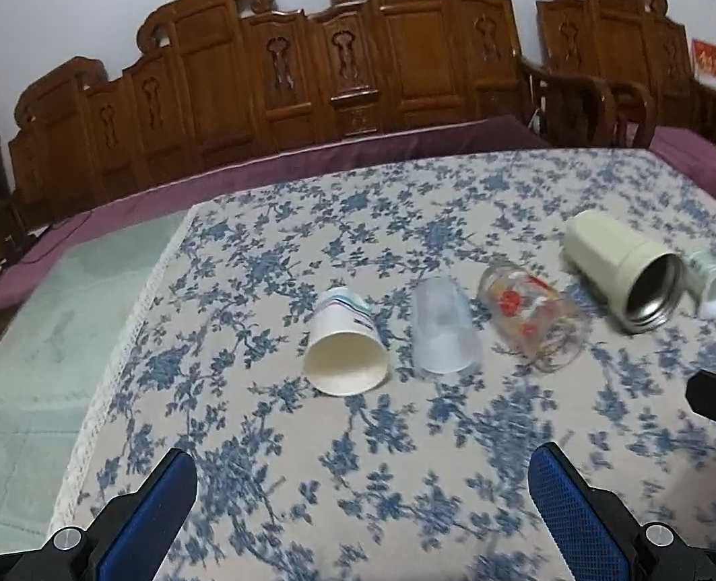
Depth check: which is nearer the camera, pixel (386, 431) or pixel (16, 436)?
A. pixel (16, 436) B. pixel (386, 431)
B
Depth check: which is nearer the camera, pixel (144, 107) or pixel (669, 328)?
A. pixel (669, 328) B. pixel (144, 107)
A
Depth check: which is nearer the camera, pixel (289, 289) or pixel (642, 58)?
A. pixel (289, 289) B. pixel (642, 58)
A
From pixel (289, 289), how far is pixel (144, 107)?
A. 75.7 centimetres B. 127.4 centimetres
B
